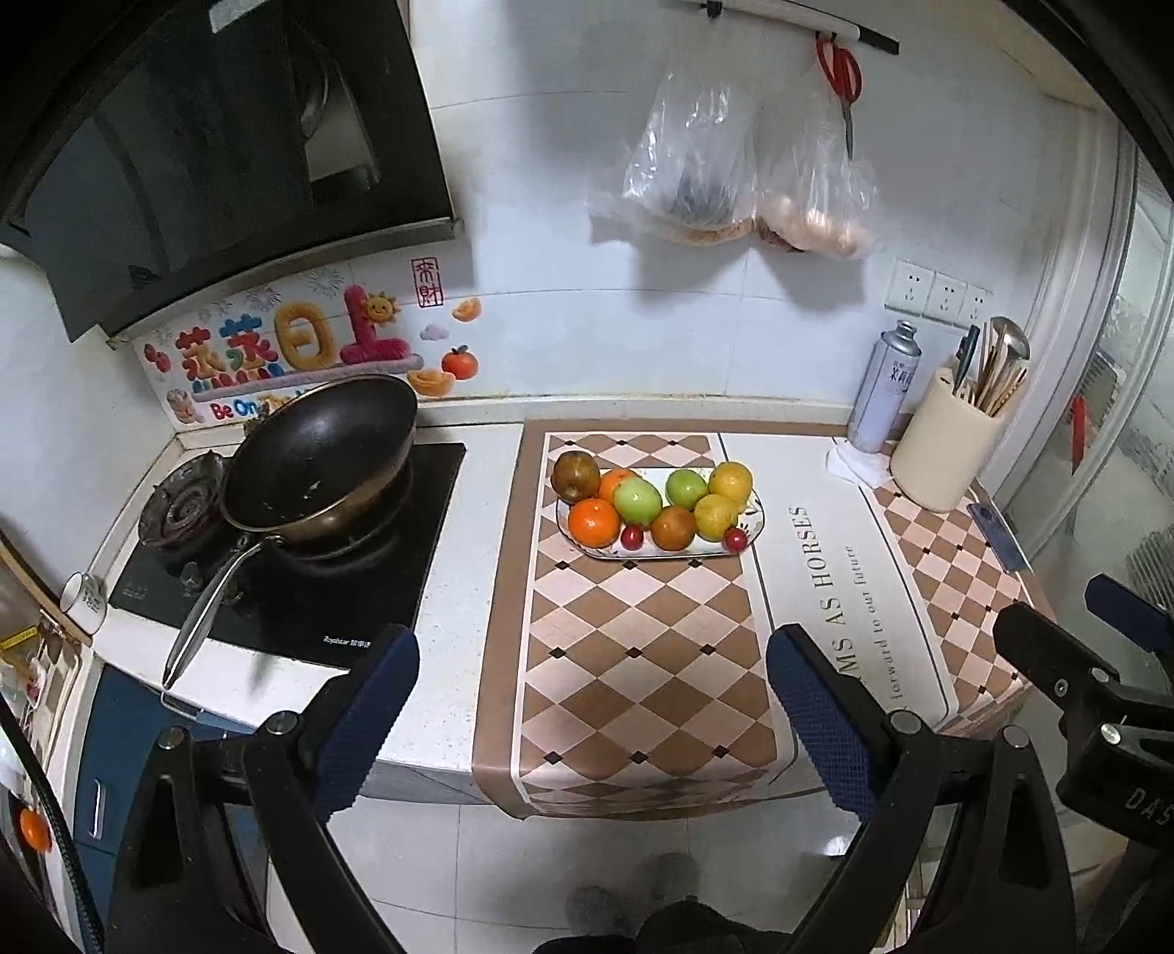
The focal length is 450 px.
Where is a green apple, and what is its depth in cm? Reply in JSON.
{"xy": [637, 501], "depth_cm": 52.7}
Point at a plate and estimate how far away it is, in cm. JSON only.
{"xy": [752, 518], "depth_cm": 57.5}
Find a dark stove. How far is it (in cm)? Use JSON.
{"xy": [320, 604], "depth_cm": 49.9}
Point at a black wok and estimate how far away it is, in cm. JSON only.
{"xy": [315, 465], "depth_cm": 59.7}
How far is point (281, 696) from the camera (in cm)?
41.1
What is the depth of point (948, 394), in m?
0.496
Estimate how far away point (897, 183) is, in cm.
42.6
